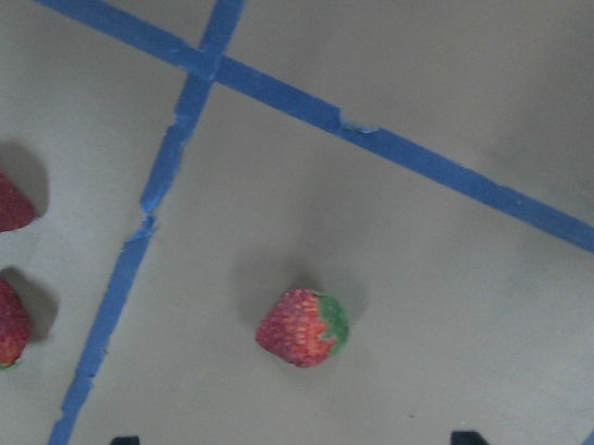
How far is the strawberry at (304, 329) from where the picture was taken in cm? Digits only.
19.7
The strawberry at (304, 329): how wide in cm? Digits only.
3.0
